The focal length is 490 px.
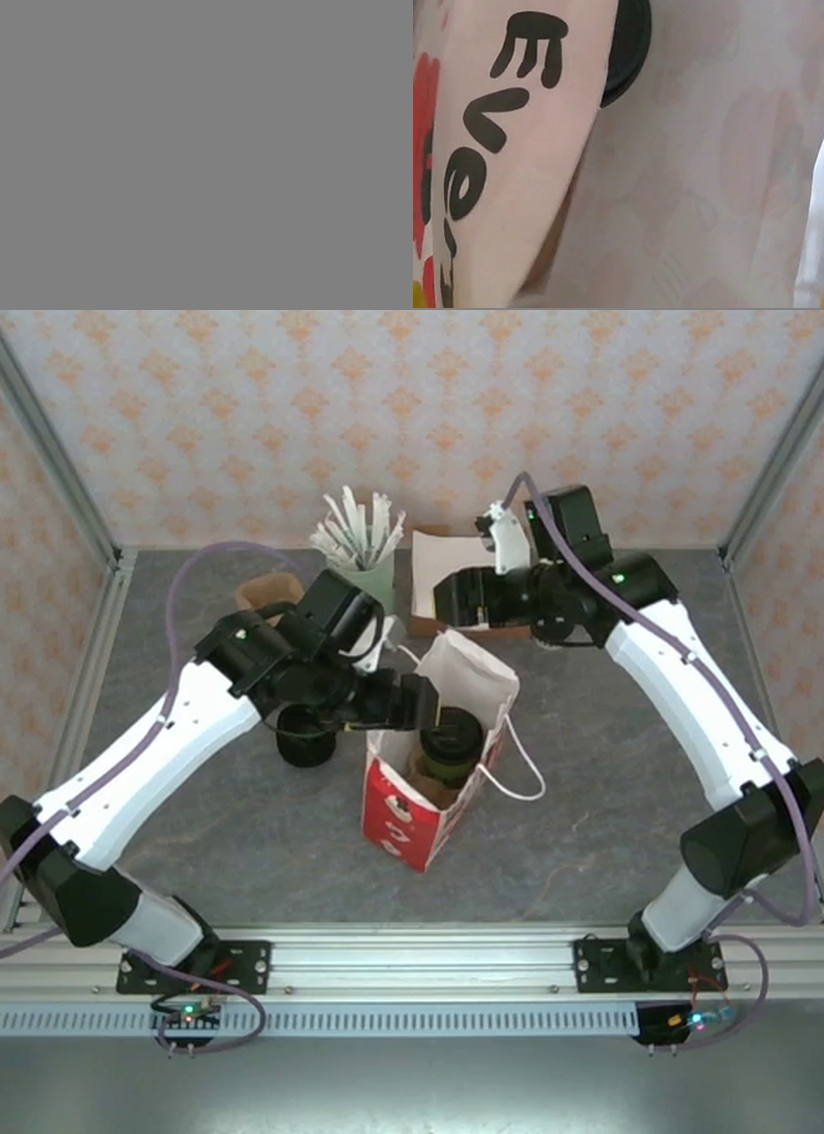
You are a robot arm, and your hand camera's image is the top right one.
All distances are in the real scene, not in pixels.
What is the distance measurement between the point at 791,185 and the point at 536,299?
18.2 centimetres

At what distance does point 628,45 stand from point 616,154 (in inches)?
2.90

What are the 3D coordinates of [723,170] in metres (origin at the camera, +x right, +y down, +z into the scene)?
(0.044, 0.007, 0.209)

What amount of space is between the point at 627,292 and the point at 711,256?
0.062 m

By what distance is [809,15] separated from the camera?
0.573 feet

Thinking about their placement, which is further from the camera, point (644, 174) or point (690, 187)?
point (644, 174)

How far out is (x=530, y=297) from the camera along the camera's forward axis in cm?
30.3

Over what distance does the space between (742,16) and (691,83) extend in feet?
0.131

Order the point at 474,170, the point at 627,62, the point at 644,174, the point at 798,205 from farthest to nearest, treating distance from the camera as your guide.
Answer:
1. the point at 644,174
2. the point at 627,62
3. the point at 798,205
4. the point at 474,170

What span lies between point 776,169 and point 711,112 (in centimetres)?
4.4

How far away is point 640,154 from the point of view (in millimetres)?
260

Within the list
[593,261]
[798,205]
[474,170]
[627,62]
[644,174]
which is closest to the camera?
[474,170]

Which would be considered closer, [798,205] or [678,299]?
[798,205]

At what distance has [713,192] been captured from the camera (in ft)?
0.695

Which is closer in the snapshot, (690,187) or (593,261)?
(690,187)

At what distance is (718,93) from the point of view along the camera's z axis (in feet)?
0.703

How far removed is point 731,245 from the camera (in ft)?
0.655

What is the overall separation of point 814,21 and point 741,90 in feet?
0.137

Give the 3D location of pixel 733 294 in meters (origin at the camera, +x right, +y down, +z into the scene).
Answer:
(0.045, 0.055, 0.195)

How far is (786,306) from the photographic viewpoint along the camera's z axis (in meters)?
0.173

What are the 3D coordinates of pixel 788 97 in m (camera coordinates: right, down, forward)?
(0.064, -0.021, 0.182)

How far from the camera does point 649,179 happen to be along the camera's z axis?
25.2 centimetres

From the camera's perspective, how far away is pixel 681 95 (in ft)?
0.765
